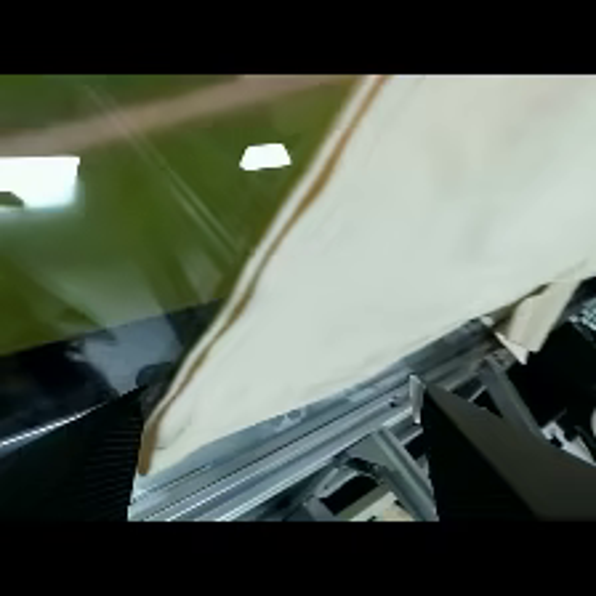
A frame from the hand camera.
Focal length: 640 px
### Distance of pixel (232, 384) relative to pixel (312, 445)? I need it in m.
0.135 m

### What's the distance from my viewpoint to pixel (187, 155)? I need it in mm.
184 mm

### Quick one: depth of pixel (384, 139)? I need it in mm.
231 mm

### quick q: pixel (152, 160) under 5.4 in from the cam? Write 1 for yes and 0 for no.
0

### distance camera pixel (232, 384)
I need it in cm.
31.1 cm

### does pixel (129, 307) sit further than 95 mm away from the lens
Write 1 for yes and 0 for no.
1

